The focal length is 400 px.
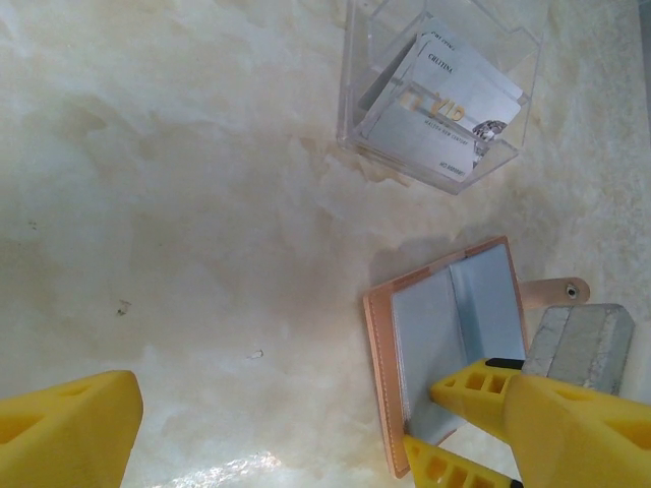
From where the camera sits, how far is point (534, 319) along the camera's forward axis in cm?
32.2

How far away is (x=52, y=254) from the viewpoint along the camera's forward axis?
12.8 cm

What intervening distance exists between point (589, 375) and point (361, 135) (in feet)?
0.476

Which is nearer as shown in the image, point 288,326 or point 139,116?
point 139,116

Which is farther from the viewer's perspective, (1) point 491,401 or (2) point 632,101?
(2) point 632,101

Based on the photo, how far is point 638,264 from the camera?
1.666 feet

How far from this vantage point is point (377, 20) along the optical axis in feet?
0.776

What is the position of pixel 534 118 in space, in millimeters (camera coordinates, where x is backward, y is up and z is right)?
(-358, 117, 195)

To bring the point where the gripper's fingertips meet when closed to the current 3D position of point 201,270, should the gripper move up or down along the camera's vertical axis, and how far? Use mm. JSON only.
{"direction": "up", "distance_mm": 25}

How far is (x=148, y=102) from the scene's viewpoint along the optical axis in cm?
15.1

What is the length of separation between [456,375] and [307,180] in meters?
0.133

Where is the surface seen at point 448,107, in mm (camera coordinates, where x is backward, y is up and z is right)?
(-215, 76, 70)

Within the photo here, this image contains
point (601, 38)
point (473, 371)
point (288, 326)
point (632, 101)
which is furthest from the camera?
point (632, 101)

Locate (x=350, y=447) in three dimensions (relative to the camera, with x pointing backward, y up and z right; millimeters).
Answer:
(-196, -99, 16)

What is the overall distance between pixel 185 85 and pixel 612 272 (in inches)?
19.37

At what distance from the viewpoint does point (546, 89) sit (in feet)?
1.250

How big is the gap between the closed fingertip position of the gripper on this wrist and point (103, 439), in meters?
0.047

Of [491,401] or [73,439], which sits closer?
[73,439]

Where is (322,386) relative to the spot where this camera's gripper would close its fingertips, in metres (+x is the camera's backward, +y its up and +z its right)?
(-0.096, -0.032, 0.001)

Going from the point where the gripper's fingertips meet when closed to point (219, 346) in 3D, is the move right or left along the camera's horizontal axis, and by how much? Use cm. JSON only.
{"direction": "left", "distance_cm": 4.1}

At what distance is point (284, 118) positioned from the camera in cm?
19.0

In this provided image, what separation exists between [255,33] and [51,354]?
0.156 metres

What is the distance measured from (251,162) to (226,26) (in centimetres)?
6.1

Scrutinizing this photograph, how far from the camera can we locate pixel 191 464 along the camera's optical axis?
0.149 meters

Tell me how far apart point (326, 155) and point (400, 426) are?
14.7 cm

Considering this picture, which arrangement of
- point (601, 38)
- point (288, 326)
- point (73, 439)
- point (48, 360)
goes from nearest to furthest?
point (73, 439) → point (48, 360) → point (288, 326) → point (601, 38)

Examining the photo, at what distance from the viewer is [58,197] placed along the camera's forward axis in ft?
0.429
